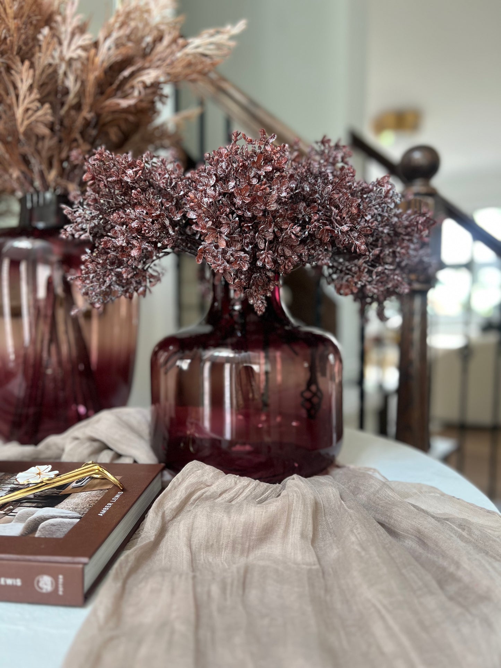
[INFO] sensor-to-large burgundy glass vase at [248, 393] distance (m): 0.829
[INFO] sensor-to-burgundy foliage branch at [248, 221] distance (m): 0.737
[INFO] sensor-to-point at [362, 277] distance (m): 0.844
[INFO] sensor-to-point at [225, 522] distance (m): 0.701
